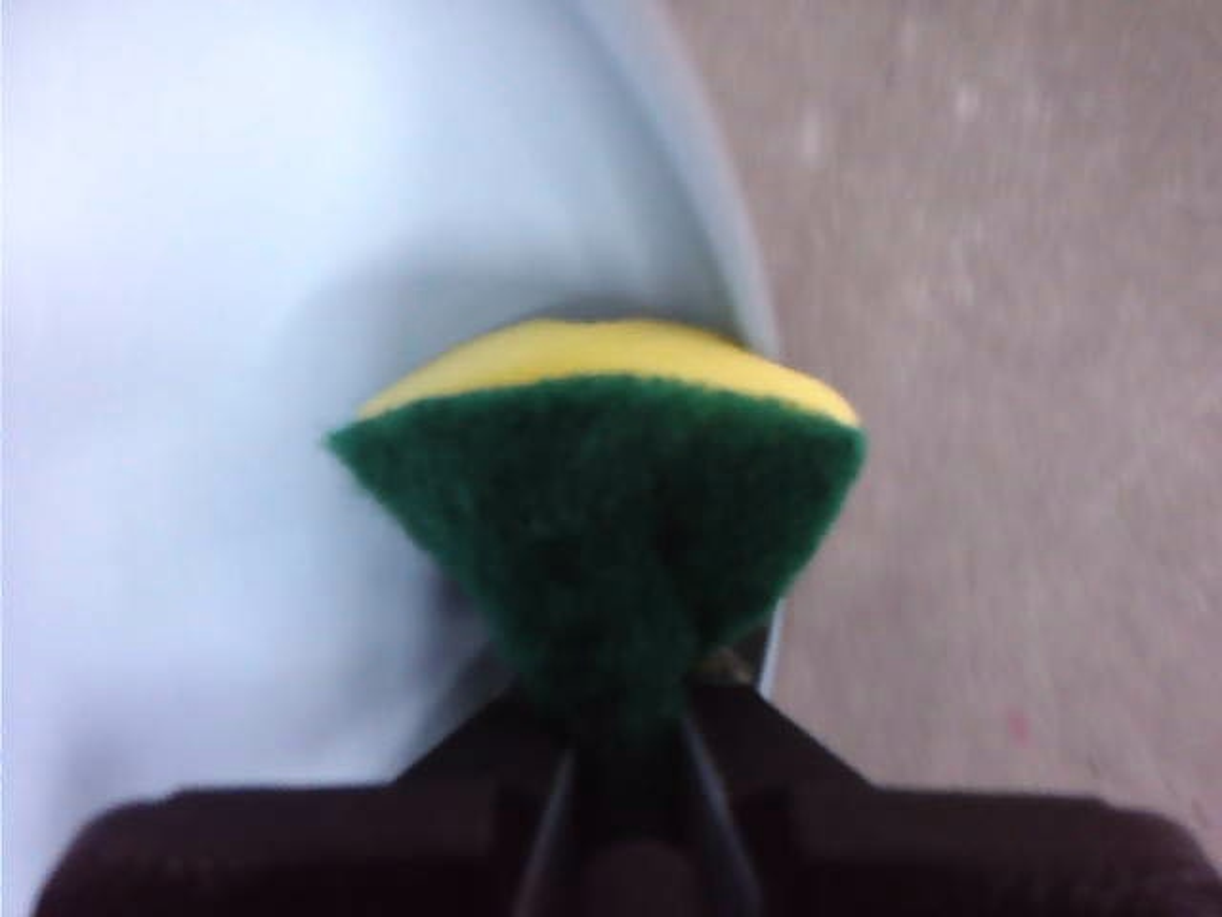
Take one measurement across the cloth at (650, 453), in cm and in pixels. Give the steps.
Actual size: about 4.5 cm
Edges: (472, 598), (766, 360)
Size in the image = sqrt((766 - 472)^2 + (598 - 360)^2) = 378 px
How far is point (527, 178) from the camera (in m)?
0.174
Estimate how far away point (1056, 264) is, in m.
0.399
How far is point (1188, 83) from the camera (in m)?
0.458
